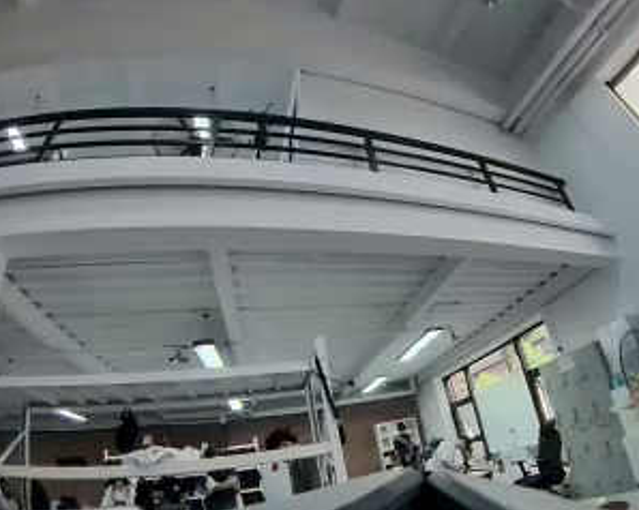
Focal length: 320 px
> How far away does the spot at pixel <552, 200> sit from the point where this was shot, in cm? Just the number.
337.8
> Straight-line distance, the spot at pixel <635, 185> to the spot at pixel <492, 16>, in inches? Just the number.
119.6
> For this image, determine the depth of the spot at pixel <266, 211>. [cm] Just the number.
207.9
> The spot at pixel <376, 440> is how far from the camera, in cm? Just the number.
566.7
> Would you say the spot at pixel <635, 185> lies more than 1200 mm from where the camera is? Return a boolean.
True
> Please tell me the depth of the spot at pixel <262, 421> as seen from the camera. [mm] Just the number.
6047
